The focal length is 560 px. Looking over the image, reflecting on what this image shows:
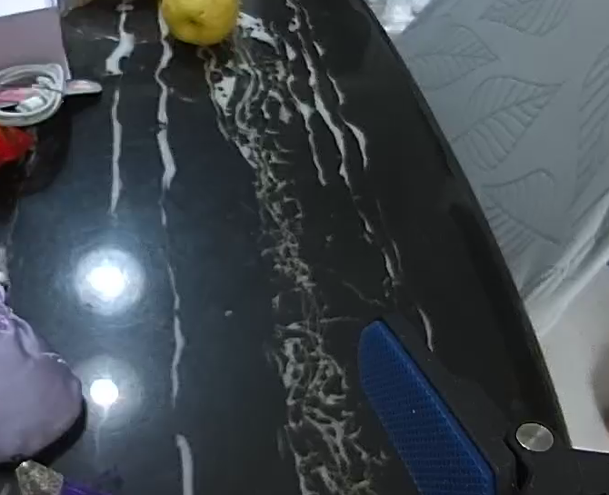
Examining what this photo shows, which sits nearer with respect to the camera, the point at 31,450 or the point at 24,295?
the point at 31,450

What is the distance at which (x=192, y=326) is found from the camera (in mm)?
253

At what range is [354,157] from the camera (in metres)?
0.34

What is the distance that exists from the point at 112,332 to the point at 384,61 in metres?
0.28

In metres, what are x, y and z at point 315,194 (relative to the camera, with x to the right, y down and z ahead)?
(0.006, -0.029, 0.313)

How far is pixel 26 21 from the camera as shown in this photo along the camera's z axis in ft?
0.93

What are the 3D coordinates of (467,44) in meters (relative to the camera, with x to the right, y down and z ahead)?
(0.204, -0.223, 0.614)

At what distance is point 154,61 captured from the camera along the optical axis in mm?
358

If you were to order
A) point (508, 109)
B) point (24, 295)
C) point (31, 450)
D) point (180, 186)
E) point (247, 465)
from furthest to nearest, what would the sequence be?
point (508, 109)
point (180, 186)
point (24, 295)
point (247, 465)
point (31, 450)

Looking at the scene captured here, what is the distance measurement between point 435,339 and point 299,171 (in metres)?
0.12

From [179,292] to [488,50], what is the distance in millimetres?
484

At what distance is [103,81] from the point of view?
13.32 inches

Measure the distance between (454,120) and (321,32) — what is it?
0.867ft

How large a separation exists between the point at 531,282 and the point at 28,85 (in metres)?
0.48

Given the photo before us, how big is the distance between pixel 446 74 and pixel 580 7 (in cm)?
19.3

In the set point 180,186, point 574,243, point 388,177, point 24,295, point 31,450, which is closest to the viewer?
point 31,450

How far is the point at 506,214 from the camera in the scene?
1.818ft

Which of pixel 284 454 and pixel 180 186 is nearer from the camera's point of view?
pixel 284 454

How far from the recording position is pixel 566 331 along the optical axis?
114.6 cm

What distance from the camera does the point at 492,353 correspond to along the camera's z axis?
0.28 metres

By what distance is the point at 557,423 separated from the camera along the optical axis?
259 millimetres

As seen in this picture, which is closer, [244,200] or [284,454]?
[284,454]

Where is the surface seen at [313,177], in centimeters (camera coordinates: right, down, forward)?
(0.5, -3.9, 32.1)
